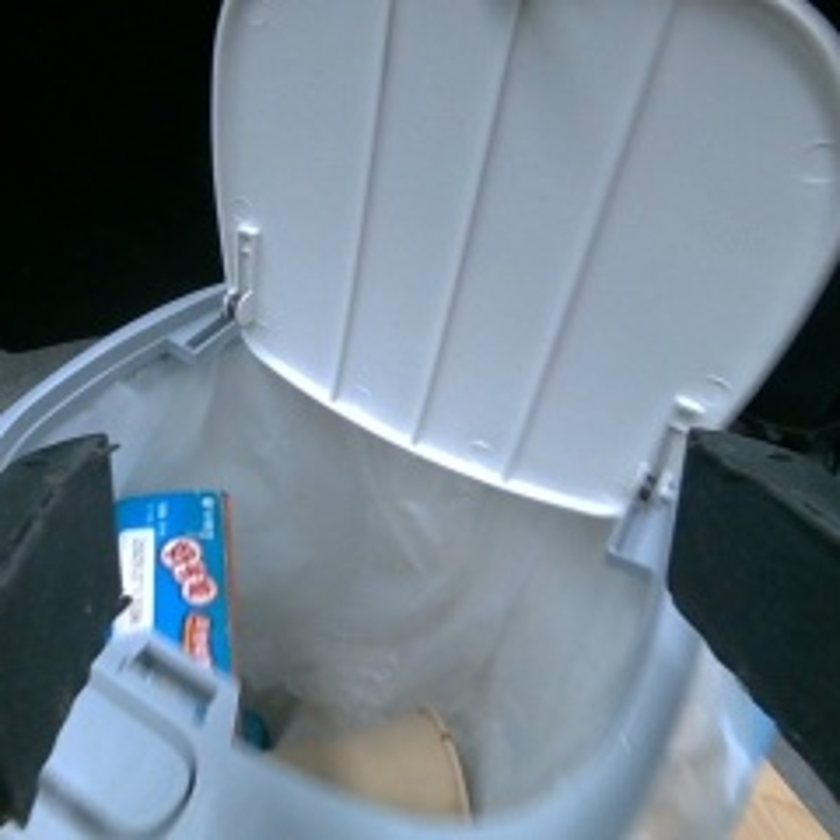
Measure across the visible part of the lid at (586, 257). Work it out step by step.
True size ~ 17.1 cm
Edge pixels: (229, 257), (834, 257)
Apparent size = 834 - 229 = 605 px
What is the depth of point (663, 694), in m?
0.164
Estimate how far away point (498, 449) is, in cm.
24.0
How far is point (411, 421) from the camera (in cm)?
25.3
